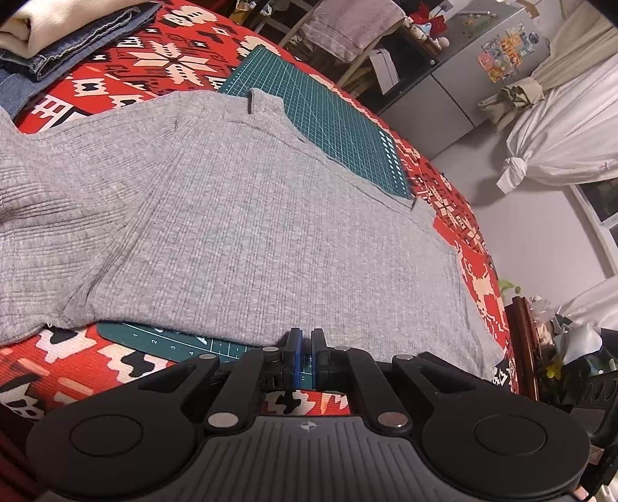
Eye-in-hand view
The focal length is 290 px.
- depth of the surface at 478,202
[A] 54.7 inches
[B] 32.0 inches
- A
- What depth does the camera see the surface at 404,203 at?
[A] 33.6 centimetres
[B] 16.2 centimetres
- A
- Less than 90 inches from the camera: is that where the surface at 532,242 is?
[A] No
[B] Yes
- B
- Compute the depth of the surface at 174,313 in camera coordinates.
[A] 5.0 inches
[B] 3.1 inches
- A
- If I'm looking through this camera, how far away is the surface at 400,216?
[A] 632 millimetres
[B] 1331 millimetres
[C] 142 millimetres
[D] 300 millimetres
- D
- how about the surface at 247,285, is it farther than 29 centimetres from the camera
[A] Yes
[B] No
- B
